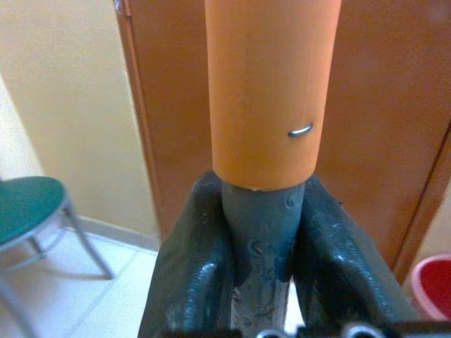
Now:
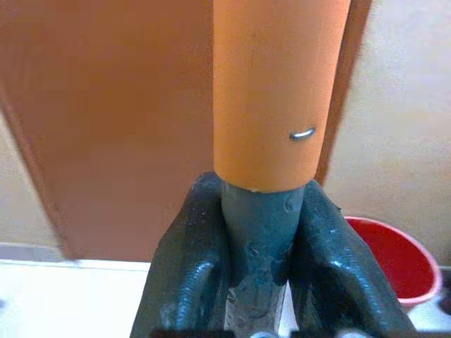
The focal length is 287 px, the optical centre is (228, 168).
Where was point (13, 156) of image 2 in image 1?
[141, 154]
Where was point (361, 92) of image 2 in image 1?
out of view
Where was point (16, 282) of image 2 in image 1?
[124, 261]
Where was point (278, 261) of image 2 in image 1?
on the gripper
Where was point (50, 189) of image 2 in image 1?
[164, 186]
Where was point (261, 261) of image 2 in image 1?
on the gripper
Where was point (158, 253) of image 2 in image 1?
on the gripper
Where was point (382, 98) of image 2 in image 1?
out of view
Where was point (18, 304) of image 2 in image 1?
[125, 281]
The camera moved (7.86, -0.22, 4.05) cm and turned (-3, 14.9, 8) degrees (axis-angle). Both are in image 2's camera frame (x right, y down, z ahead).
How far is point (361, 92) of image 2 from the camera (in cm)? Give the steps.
In image 1: out of view, so can't triangulate
Depth ≈ 66.3 cm
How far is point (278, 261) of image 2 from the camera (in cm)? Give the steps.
In image 1: it moves with the camera, so can't triangulate
Depth ≈ 7.1 cm
